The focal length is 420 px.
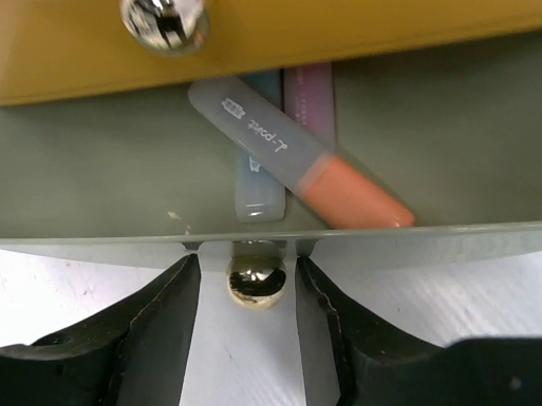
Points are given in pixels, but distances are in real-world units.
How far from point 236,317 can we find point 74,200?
0.317 feet

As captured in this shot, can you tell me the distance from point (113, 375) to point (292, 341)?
14.3 cm

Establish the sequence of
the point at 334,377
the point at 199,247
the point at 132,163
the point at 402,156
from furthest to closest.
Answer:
the point at 132,163 → the point at 402,156 → the point at 199,247 → the point at 334,377

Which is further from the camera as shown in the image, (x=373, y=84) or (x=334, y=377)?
(x=373, y=84)

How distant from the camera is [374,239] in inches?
4.77

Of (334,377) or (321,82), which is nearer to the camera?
(334,377)

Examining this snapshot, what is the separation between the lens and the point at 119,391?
0.221ft

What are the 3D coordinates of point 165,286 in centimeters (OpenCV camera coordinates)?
(-2.8, 2.2, 10.9)

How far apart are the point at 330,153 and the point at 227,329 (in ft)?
0.341

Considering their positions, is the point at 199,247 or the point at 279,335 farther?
the point at 279,335

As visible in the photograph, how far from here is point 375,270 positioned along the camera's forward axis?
0.194m

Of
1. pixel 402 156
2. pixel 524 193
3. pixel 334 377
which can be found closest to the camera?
pixel 334 377

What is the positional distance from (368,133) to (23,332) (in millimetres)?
233

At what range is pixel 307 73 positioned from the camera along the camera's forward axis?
19.6 centimetres

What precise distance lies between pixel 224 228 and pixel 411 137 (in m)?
0.095

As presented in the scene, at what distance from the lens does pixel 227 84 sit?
0.620ft

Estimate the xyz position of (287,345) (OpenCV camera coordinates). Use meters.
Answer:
(0.008, 0.069, 0.198)

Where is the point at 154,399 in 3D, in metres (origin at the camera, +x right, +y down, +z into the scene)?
(-0.026, 0.044, 0.089)

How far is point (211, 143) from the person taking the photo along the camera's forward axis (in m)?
0.209

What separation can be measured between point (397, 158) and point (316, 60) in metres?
0.073

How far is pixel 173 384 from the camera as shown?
109 mm

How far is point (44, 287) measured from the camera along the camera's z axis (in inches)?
9.90

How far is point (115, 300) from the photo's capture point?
0.234 metres
